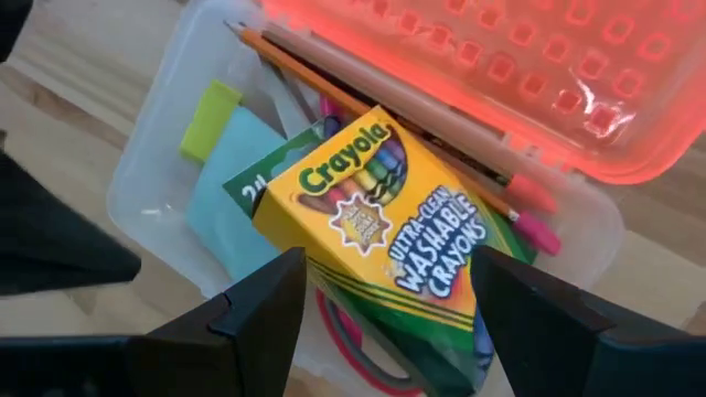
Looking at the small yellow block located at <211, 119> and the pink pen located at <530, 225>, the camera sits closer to the pink pen.
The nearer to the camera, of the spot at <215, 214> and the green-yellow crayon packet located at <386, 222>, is the green-yellow crayon packet located at <386, 222>.
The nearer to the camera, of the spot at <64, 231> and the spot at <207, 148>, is the spot at <64, 231>.
